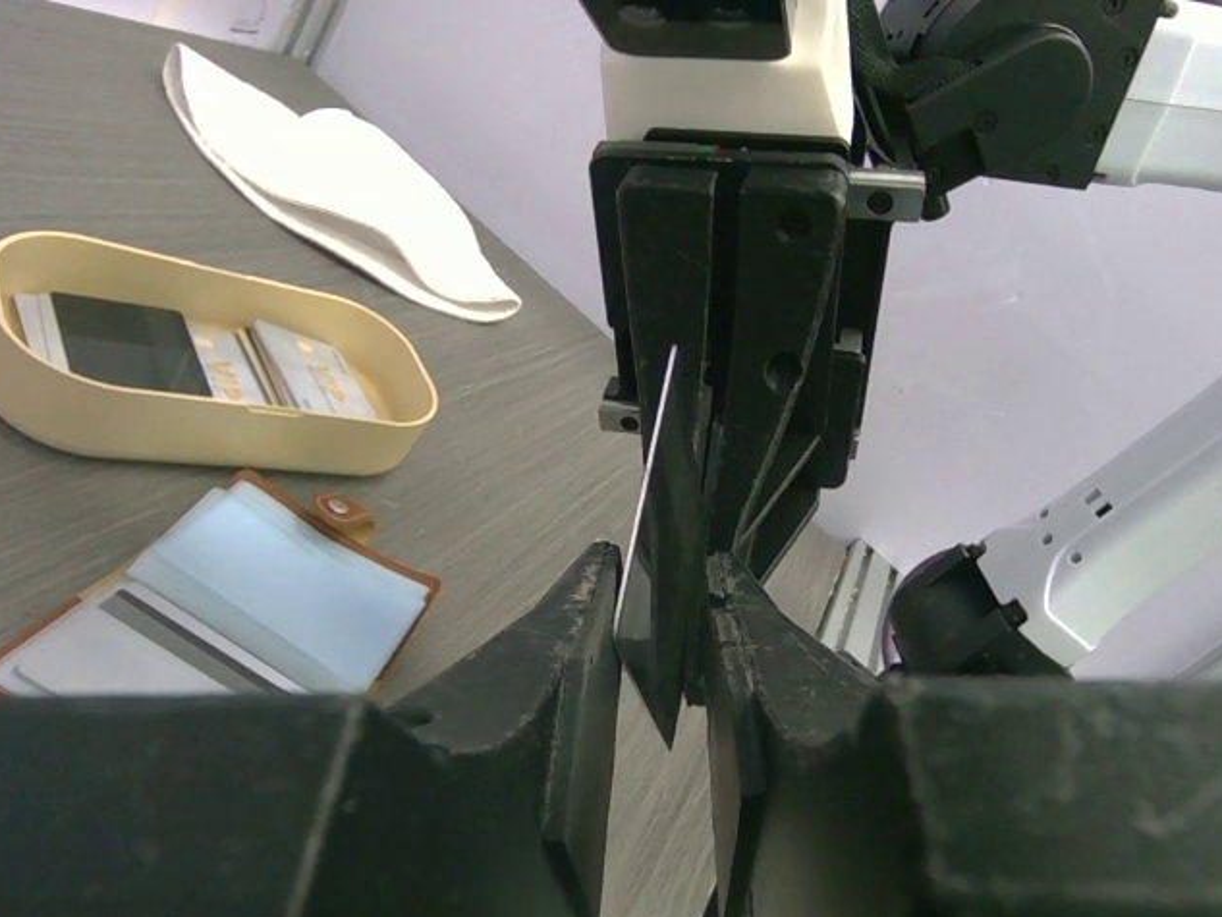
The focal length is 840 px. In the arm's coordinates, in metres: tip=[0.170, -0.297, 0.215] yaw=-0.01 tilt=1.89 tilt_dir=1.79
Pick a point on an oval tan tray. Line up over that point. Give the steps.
Oval tan tray: pixel (97, 419)
Going straight down, the gripper lands: below the image
Offset right in the image ≈ -0.155 m
Offset up in the image ≈ 0.165 m
Image right, in the arm's axes = (cos(yaw), sin(yaw)) = (cos(-0.01), sin(-0.01)) = (1.000, -0.010)
Image up, in the arm's axes = (-sin(yaw), cos(yaw)) = (0.010, 1.000)
Move = offset right × image right + offset up × image up = -0.155 × (1.000, -0.010) + 0.165 × (0.010, 1.000) = (-0.153, 0.167) m
Goal = tip + move = (0.170, -0.297) + (-0.153, 0.167) = (0.017, -0.130) m
Distance to move = √((-0.153)² + 0.167²) = 0.226 m
Lined up already (within 0.02 m)? 0.226 ≥ 0.02, so no
